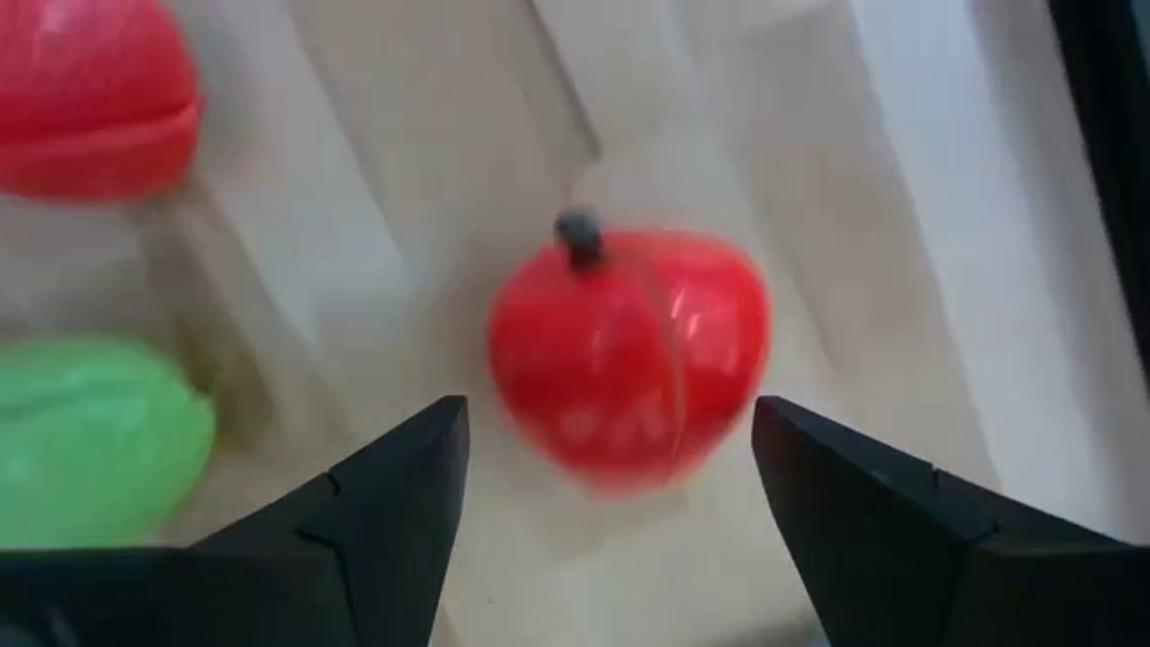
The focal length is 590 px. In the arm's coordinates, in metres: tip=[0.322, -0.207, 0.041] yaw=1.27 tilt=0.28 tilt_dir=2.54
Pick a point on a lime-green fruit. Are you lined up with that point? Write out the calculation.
Lime-green fruit: pixel (105, 416)
Where the gripper would land: (631, 421)
Gap right in the image: about -0.099 m
Gap up in the image: about 0.001 m
Image right, in the arm's axes = (cos(yaw), sin(yaw)) = (cos(1.27), sin(1.27)) = (0.296, 0.955)
Image up, in the arm's axes = (-sin(yaw), cos(yaw)) = (-0.955, 0.296)
Move = gap right * image right + gap up * image up = -0.099 * (0.296, 0.955) + 0.001 * (-0.955, 0.296) = (-0.030, -0.094) m
New position = tip + move = (0.322, -0.207) + (-0.030, -0.094) = (0.292, -0.301) m
Length of the move = sqrt((-0.030)^2 + (-0.094)^2) = 0.099 m
Lined up (within 0.02 m)? 0.099 >= 0.02, so no
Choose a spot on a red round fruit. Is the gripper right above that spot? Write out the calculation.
Red round fruit: pixel (629, 333)
Where the gripper would land: (631, 421)
Gap right in the image: about -0.001 m
Gap up in the image: about 0.017 m
Image right, in the arm's axes = (cos(yaw), sin(yaw)) = (cos(1.27), sin(1.27)) = (0.296, 0.955)
Image up, in the arm's axes = (-sin(yaw), cos(yaw)) = (-0.955, 0.296)
Move = gap right * image right + gap up * image up = -0.001 * (0.296, 0.955) + 0.017 * (-0.955, 0.296) = (-0.017, 0.004) m
New position = tip + move = (0.322, -0.207) + (-0.017, 0.004) = (0.305, -0.203) m
Length of the move = sqrt((-0.017)^2 + 0.004^2) = 0.017 m
Lined up (within 0.02 m)? 0.017 < 0.02, so yes
